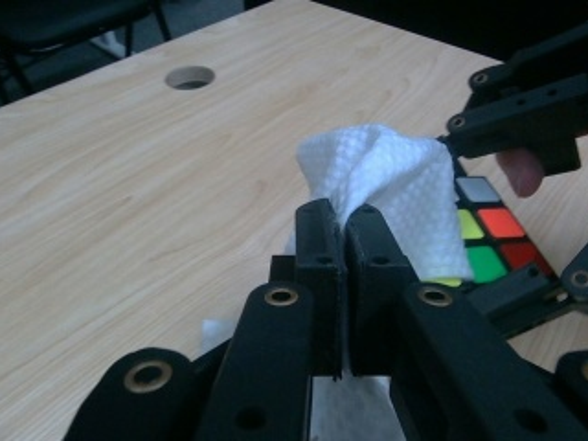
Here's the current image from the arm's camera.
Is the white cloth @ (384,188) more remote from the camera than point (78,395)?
No
